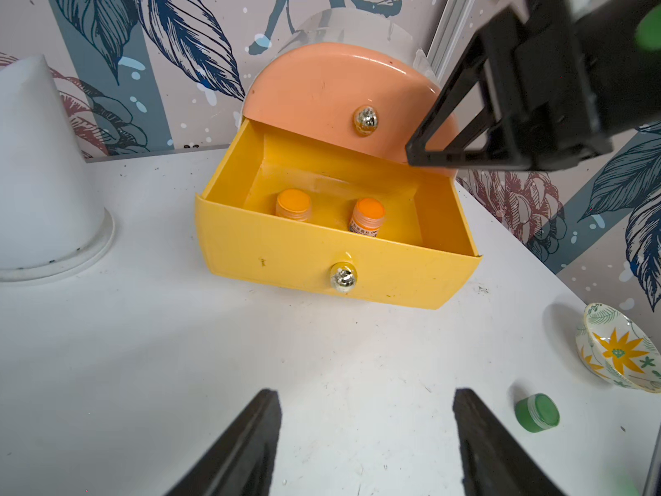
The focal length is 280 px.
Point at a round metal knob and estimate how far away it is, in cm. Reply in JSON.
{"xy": [341, 273], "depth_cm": 22.0}
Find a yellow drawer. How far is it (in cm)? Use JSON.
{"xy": [416, 264], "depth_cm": 23.2}
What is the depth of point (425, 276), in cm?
24.2
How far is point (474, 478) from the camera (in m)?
0.081
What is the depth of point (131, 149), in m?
0.446
